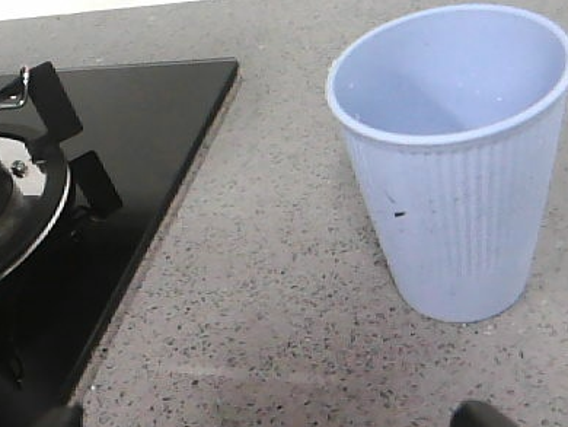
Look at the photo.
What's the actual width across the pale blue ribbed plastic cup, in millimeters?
74
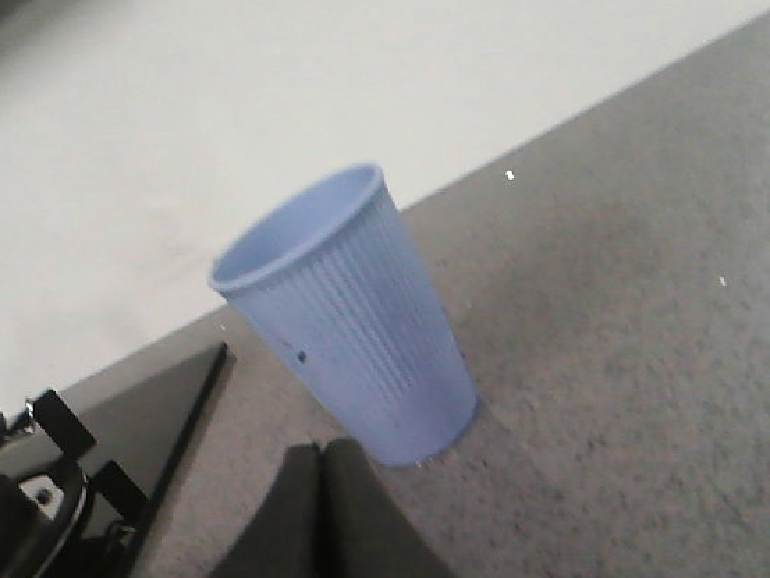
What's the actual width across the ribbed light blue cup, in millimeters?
66
